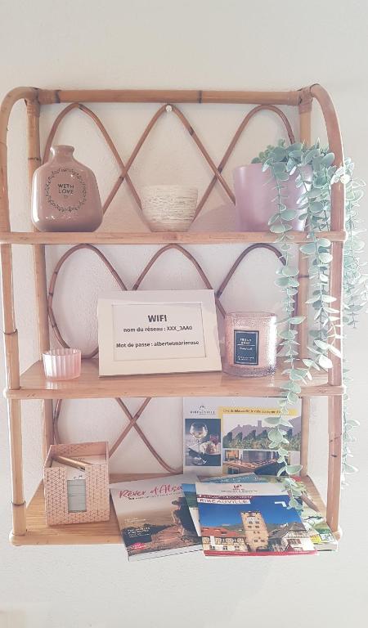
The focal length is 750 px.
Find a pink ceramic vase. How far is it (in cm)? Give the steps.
Location: (65, 195)
Edge pixels: (55, 146), (73, 231)
Size in the image = sqrt((73 - 55)^2 + (231 - 146)^2) = 87 px
Actual size: about 14.5 cm
Depth = focal length * actual size / size in the image = 750 * 14.5 / 87 = 125.0 cm
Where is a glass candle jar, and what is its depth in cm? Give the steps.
Location: (250, 343)
Edge pixels: (249, 376), (251, 311)
Size in the image = sqrt((251 - 249)^2 + (376 - 311)^2) = 65 px
Actual size: about 11.4 cm
Depth = focal length * actual size / size in the image = 750 * 11.4 / 65 = 131.5 cm
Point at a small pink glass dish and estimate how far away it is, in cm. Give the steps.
Location: (61, 364)
Edge pixels: (43, 365), (79, 362)
Size in the image = sqrt((79 - 43)^2 + (365 - 362)^2) = 36 px
Actual size: about 6.3 cm
Depth = focal length * actual size / size in the image = 750 * 6.3 / 36 = 131.2 cm
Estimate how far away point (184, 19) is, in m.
1.415
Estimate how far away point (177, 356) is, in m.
1.363
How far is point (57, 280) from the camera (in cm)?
145.8
